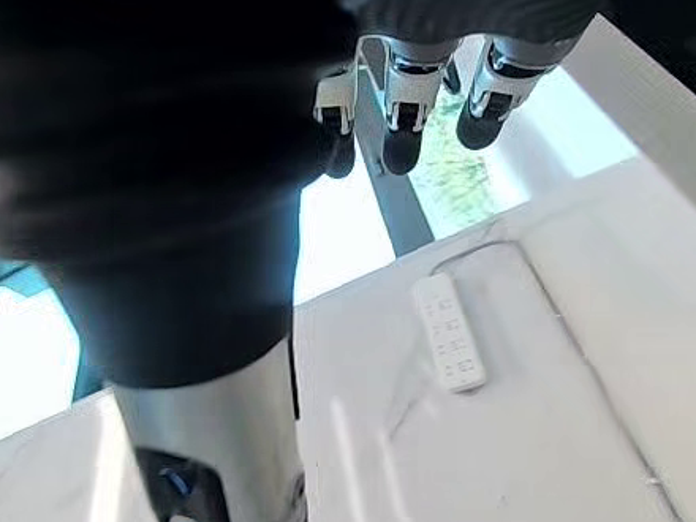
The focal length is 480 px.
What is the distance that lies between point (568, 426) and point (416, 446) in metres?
0.22

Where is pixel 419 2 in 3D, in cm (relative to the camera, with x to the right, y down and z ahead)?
(1.0, -3.7, 6.9)

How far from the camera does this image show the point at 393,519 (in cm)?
74.0

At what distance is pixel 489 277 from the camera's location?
0.87 metres

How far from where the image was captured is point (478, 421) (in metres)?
0.76

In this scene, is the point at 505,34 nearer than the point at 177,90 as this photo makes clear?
No

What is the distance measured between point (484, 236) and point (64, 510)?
97.1 centimetres

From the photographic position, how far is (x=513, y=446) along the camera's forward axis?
728 mm

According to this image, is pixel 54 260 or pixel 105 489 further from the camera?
pixel 105 489

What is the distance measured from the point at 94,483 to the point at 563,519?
821mm

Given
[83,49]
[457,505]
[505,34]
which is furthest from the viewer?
[457,505]

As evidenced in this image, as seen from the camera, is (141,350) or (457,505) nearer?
(141,350)

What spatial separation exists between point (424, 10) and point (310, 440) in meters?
0.86

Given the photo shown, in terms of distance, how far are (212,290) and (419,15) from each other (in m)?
0.05

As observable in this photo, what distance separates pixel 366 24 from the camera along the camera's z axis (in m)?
0.07

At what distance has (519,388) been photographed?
0.76 meters

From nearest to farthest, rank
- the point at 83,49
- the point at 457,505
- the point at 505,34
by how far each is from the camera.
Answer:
the point at 83,49, the point at 505,34, the point at 457,505

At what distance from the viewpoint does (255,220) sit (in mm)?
45

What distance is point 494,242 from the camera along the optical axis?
2.968ft

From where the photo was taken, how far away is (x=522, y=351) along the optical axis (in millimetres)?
789

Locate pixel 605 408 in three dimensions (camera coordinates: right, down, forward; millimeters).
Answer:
(360, 208, 709)

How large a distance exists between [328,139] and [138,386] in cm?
3.3

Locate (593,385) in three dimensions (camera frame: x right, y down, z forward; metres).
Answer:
(0.355, 0.180, 0.729)
